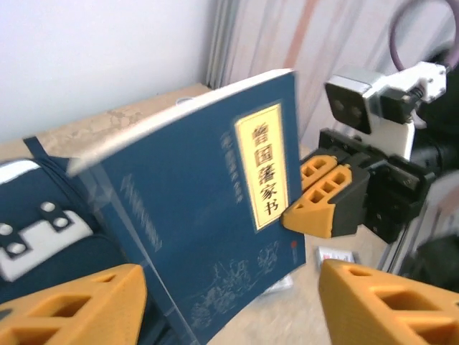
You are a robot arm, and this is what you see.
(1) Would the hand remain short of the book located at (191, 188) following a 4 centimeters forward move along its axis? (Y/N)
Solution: Y.
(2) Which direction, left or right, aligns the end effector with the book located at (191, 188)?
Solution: Easy: left.
